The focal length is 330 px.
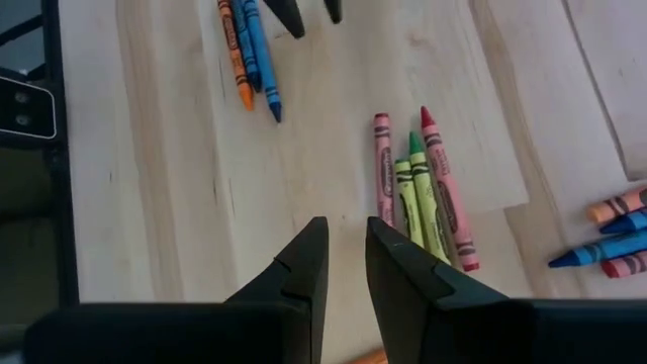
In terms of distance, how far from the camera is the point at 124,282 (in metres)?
0.237

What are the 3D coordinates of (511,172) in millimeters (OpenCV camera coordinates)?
(99, -5, 173)

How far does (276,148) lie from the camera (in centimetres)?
21.4

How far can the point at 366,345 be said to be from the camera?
0.184 m

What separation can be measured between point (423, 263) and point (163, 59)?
0.256 m

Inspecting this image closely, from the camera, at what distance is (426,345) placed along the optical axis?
63mm

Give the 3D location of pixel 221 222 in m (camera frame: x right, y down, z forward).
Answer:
(-0.068, 0.027, 0.219)

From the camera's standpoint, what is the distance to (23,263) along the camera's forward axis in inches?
10.49

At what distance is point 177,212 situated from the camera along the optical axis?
23.0 centimetres

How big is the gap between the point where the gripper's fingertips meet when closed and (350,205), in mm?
87

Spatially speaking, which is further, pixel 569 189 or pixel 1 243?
pixel 1 243

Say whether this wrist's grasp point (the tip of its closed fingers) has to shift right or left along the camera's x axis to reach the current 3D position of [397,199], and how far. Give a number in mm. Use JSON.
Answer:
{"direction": "right", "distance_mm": 31}

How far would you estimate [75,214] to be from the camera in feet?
0.846

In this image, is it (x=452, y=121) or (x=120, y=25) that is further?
(x=120, y=25)

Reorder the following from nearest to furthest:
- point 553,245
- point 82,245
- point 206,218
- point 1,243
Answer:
point 553,245 < point 206,218 < point 82,245 < point 1,243

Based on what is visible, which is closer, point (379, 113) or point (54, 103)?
point (379, 113)

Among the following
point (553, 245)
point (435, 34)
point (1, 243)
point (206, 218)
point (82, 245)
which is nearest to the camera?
point (553, 245)

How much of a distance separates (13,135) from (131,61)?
99 millimetres

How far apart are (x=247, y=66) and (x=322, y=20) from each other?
5.9 centimetres

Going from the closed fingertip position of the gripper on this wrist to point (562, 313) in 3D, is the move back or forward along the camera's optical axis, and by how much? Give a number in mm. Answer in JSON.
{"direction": "back", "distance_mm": 74}

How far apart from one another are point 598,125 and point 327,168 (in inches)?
5.65

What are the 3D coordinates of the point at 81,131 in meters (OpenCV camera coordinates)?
(-0.199, -0.041, 0.267)

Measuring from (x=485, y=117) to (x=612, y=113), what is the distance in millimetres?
58

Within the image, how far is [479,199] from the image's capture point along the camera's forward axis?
176 millimetres

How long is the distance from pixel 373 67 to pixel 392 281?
0.156 m

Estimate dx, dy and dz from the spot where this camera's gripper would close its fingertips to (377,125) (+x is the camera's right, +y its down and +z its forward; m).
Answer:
(0.020, -0.051, 0.081)

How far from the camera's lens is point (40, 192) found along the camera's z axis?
27.0cm
